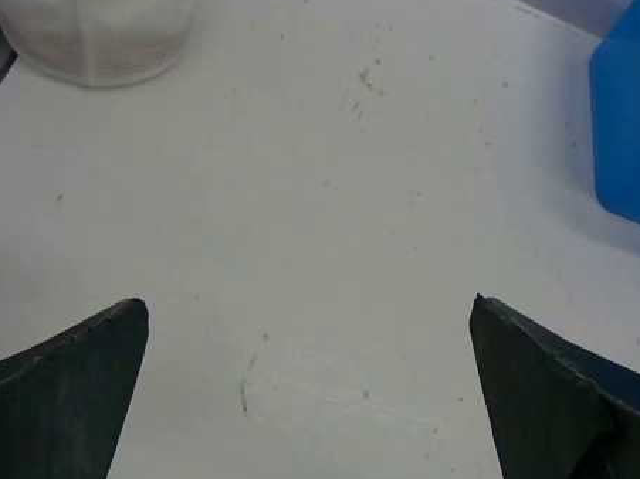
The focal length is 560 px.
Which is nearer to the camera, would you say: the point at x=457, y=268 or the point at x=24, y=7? the point at x=24, y=7
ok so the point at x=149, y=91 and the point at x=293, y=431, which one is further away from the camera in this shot the point at x=149, y=91
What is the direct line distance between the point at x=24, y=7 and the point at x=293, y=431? ~38.0 cm
